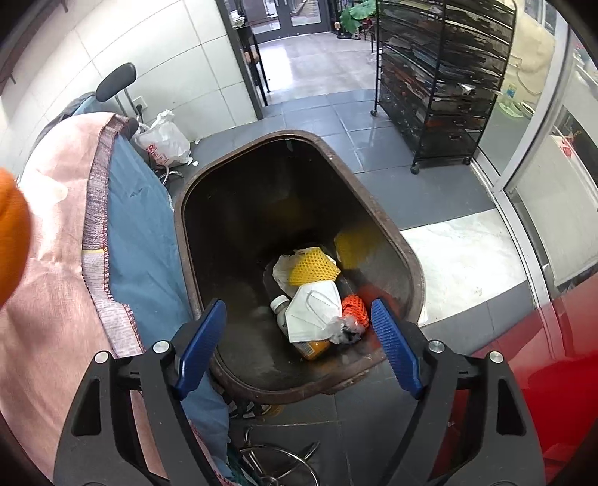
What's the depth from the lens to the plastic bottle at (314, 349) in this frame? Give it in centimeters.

Estimated at 38.7 centimeters.

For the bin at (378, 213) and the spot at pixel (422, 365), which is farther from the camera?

The bin at (378, 213) is farther.

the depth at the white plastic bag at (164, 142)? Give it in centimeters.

The white plastic bag at (164, 142) sits about 98.6 centimeters away.

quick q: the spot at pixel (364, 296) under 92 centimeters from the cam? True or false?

True

